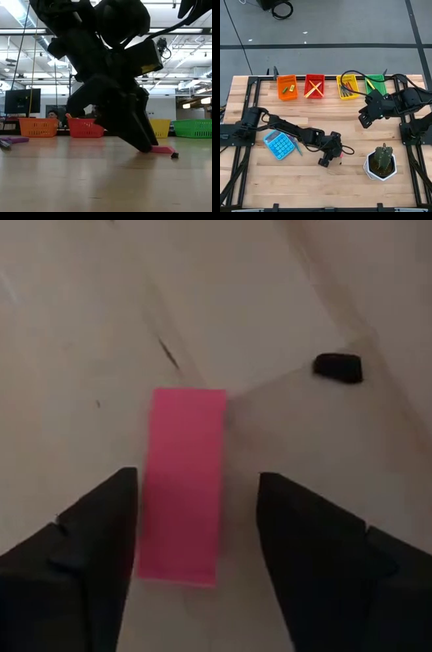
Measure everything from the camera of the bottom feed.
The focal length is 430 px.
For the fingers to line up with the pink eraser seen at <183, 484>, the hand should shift 0.6 centimetres to the left.
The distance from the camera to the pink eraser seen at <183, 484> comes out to 10.7 centimetres.
